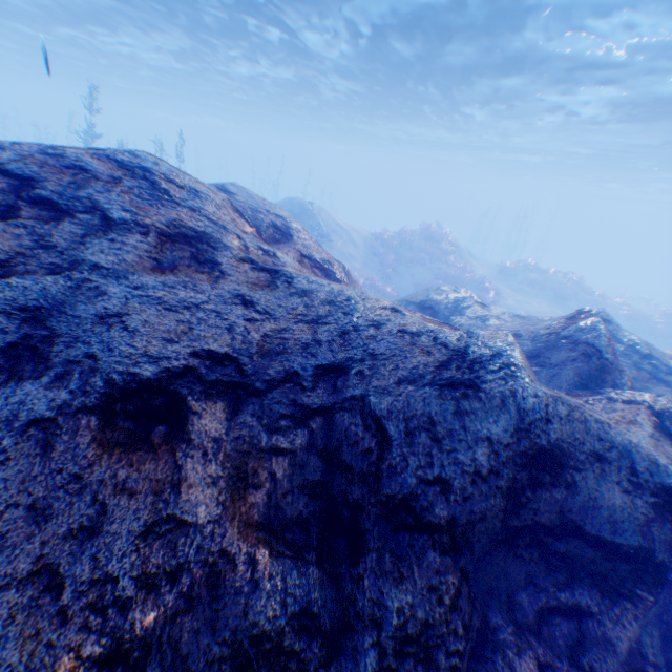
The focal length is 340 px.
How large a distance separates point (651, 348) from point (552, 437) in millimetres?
7358

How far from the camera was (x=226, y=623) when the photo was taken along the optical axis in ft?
7.38

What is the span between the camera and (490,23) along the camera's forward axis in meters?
13.5

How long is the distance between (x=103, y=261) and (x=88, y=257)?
13cm

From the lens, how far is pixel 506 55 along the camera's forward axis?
15.9 m

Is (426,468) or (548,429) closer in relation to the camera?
(426,468)

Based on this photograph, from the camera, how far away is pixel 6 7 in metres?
20.9

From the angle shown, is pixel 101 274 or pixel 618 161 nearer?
pixel 101 274

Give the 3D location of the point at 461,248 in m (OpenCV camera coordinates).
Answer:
(9.67, -6.76, 25.91)

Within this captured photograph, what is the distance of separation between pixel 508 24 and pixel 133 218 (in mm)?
17396

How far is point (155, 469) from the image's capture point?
250cm

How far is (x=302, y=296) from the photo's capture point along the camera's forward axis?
4.05 meters

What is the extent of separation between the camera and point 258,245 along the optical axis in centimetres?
457

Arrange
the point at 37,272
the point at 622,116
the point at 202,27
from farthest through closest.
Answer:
the point at 622,116, the point at 202,27, the point at 37,272

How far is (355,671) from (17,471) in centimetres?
265

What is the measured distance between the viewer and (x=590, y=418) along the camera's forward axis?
3.60 meters

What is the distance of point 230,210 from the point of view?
489cm

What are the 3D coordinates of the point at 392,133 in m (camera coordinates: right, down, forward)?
(6.49, -23.35, 38.81)

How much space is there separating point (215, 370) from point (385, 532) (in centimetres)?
210

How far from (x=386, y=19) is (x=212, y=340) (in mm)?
18171

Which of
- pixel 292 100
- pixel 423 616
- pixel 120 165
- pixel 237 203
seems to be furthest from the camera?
pixel 292 100

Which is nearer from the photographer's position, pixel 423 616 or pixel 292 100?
pixel 423 616

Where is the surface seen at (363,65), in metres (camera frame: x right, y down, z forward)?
(1.67, -16.21, 20.14)
